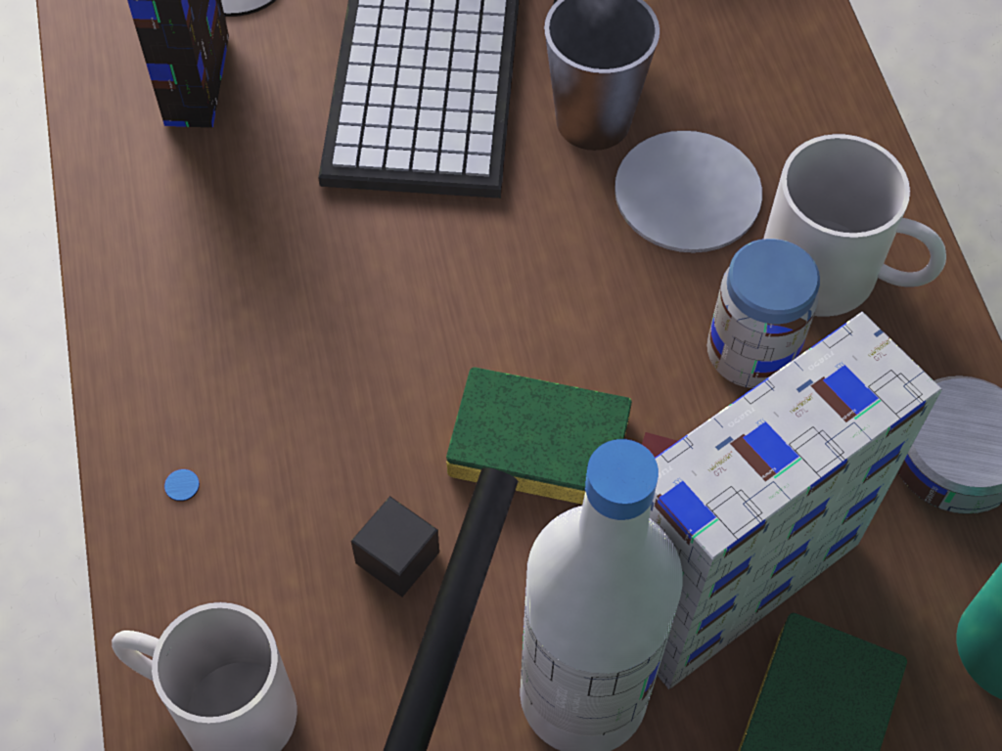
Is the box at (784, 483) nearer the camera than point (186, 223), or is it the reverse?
the box at (784, 483)
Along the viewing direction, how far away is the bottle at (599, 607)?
0.697m
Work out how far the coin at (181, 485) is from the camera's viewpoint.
0.957m
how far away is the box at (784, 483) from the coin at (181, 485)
0.406m
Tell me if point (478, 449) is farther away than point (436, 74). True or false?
false
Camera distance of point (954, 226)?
2.163m
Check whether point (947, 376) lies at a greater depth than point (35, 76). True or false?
false
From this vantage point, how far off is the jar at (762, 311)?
0.915m
